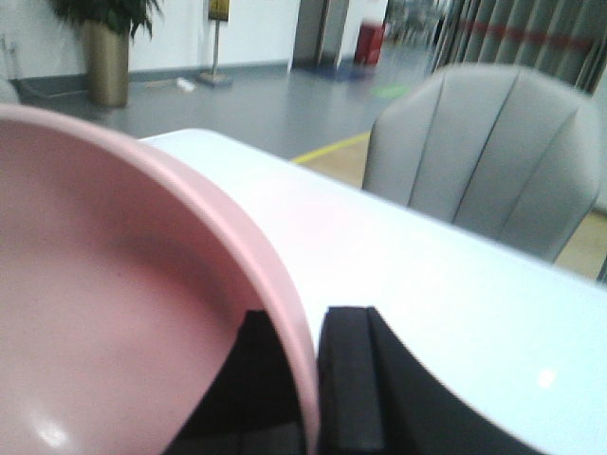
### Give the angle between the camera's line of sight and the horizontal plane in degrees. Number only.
31

